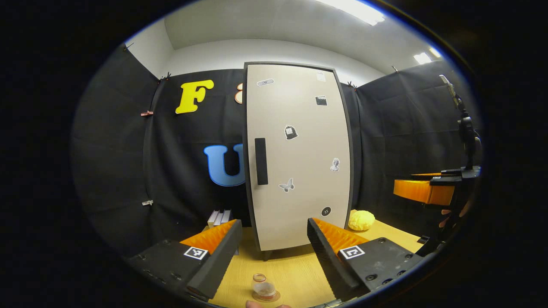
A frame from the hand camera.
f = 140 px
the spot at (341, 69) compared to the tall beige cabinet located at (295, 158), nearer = tall beige cabinet located at (295, 158)
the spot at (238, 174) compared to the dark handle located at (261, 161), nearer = dark handle located at (261, 161)
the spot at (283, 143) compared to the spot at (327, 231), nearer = spot at (327, 231)
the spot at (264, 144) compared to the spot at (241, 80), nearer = spot at (264, 144)
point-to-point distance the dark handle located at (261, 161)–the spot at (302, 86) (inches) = 12.9
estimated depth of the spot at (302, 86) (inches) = 17.0
